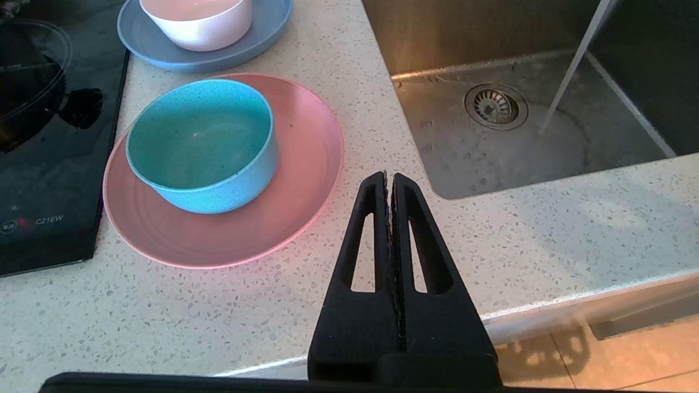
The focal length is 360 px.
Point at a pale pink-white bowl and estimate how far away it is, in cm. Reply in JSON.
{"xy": [202, 25], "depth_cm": 36.8}
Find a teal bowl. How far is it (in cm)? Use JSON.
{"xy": [202, 152], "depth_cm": 32.6}
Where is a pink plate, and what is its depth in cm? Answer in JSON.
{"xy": [185, 239], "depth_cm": 29.3}
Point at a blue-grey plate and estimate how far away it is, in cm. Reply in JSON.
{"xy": [142, 36], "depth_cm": 39.7}
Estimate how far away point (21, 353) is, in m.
0.255
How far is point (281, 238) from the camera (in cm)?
28.0
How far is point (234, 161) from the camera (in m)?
0.322
